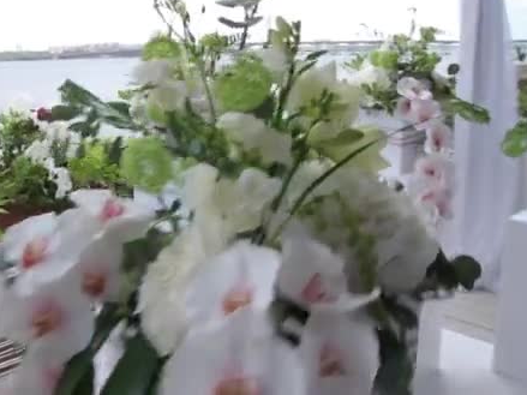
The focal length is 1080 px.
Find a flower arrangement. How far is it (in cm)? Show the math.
Location: (409, 78)
Endpoints: (357, 54), (489, 117)
Apparent span = sqrt((489 - 357)^2 + (117 - 54)^2) = 146 px
Real span: about 36.0 cm
Depth = focal length * real span / apparent span = 1080 * 36.0 / 146 = 266.3 cm
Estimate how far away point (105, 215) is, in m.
1.876
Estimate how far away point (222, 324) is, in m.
1.687
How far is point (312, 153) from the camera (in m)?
1.951
